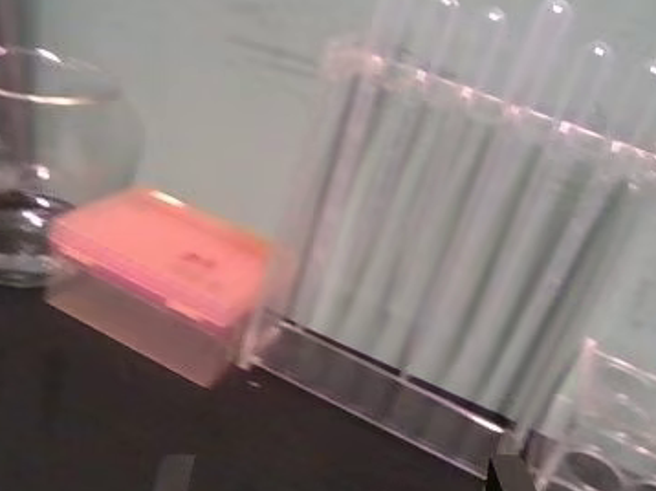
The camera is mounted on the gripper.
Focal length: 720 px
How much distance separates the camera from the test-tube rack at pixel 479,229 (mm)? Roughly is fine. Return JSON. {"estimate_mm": 397}
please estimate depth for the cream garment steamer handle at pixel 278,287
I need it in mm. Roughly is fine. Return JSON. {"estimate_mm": null}
